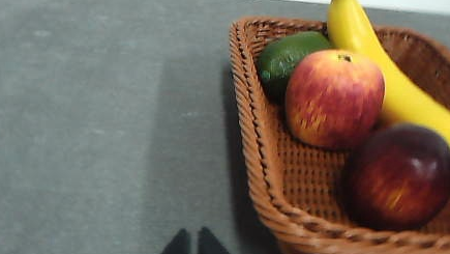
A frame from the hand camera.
Q1. Should a stitched panorama frame go on the left or right edge to reveal more space on the side of the gripper opposite the red-orange apple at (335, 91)?
A1. Left.

Q2. Wedging a spacer between the banana and the red-orange apple, should it be placed just left or right of the red-orange apple in the image?
A2. Right.

Q3. Turning the picture a quarter turn clockwise, is the banana then below or above the green fruit at (277, 60)?
A3. Below.

Q4. Looking from the bottom of the picture upward, is the green fruit at (277, 60) seen earlier than the banana?
A4. No.

